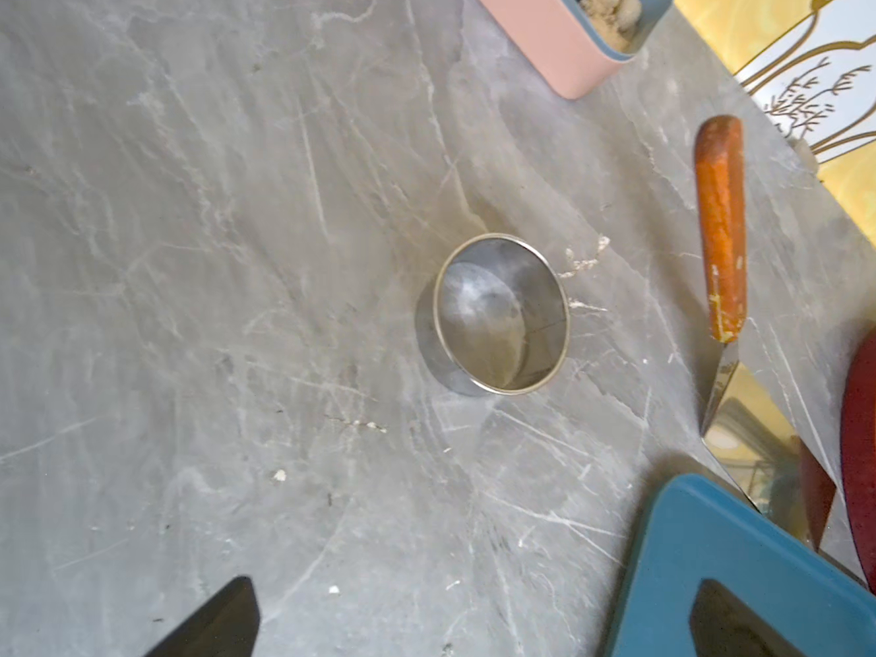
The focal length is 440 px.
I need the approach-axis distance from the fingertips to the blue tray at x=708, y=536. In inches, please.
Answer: 5.3
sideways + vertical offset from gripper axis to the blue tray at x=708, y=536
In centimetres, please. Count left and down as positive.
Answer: (-15.0, 13.2)
